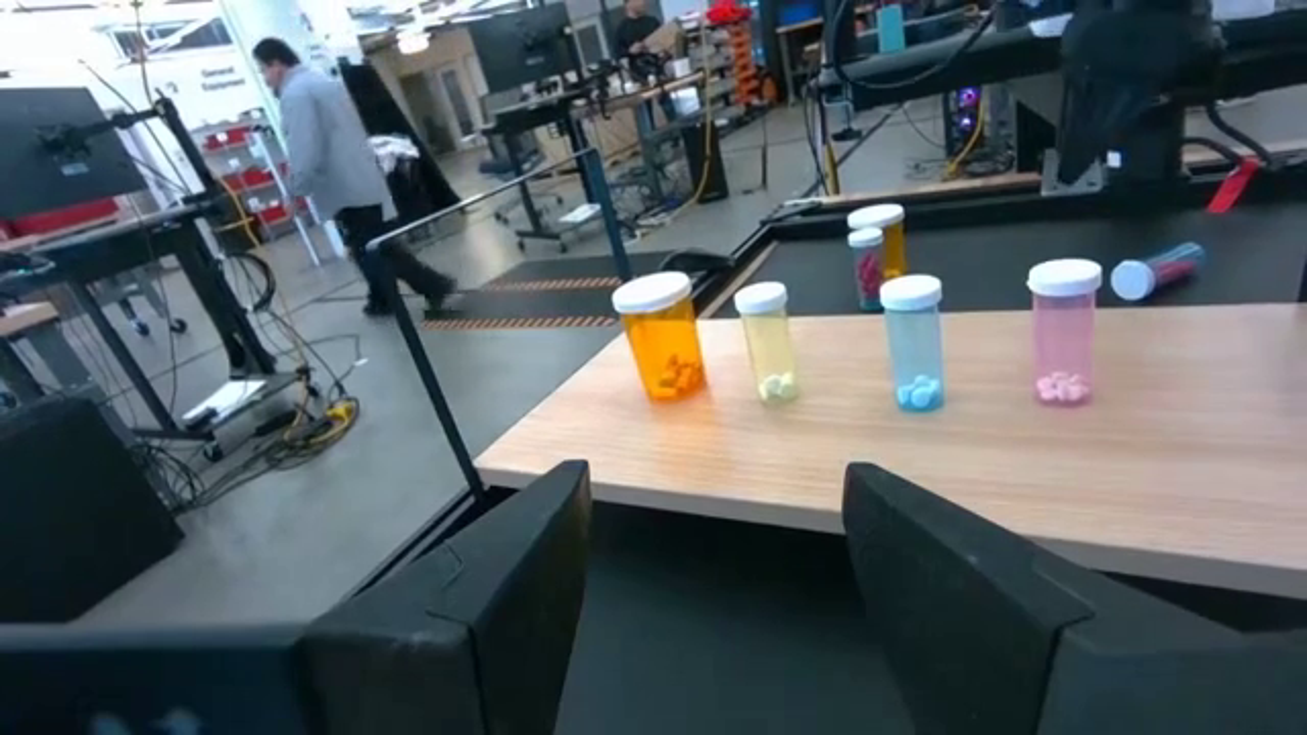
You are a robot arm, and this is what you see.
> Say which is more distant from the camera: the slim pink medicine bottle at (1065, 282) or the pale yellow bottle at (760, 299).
The pale yellow bottle, it's more distant.
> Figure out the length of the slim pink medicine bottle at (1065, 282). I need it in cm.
Maybe 6.5cm.
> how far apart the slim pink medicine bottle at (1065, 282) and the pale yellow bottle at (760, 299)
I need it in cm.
They're about 13.7cm apart.
